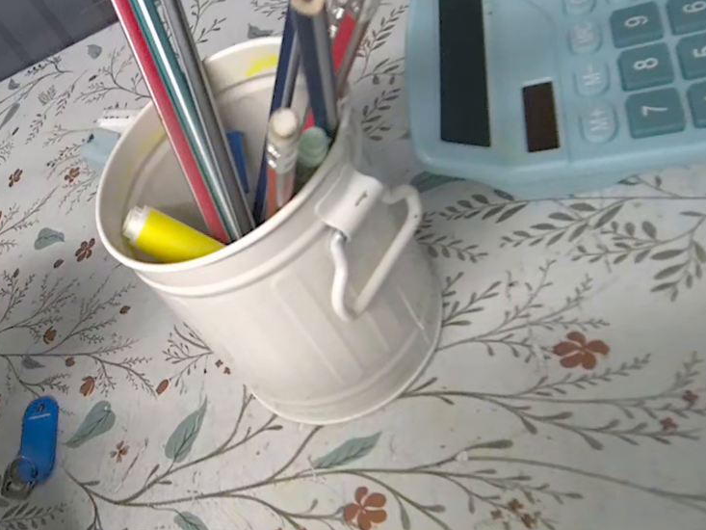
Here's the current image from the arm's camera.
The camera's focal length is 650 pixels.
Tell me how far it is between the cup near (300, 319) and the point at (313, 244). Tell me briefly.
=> Close to 1.2 in.
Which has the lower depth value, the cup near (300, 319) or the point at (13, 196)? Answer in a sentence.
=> The cup near (300, 319) is in front.
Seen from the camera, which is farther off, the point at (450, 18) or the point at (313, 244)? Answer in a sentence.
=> It would be the point at (450, 18).
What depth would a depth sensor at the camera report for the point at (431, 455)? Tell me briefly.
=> Depth: 10.4 in.
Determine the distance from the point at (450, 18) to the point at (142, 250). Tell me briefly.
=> Just about 7.0 in.
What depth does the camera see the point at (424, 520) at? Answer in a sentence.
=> The depth is 9.9 in.
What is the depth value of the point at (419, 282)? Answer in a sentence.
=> The point at (419, 282) sits about 10.2 in away.
